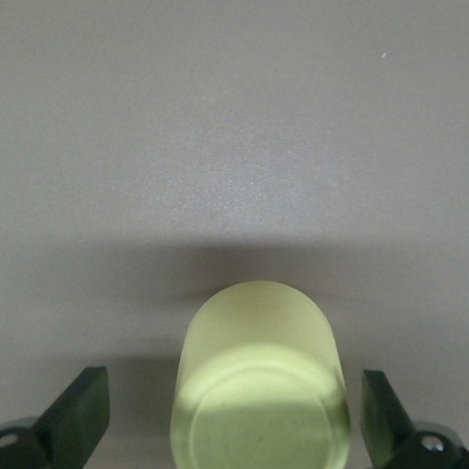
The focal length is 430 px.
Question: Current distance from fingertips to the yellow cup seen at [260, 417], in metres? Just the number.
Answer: 0.034

